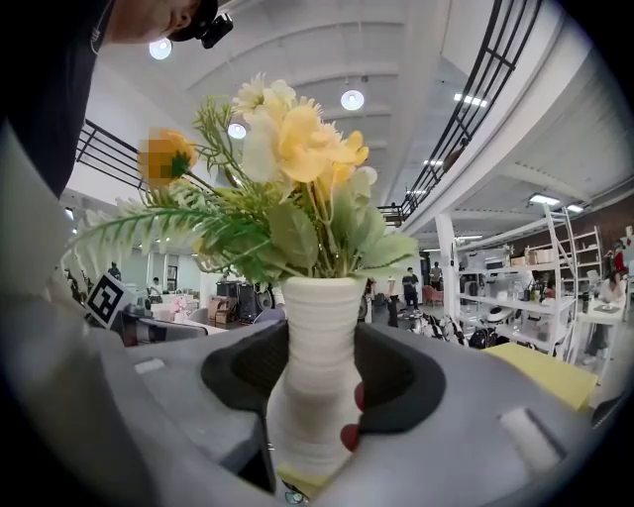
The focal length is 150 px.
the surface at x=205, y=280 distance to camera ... 3.57m
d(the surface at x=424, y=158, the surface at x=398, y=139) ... 1.93m
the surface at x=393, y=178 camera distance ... 5.38m
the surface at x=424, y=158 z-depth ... 4.91m
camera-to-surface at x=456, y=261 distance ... 2.29m
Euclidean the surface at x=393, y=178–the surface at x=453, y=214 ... 3.23m
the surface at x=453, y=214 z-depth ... 2.89m
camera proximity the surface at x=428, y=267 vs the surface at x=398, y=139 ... the surface at x=398, y=139
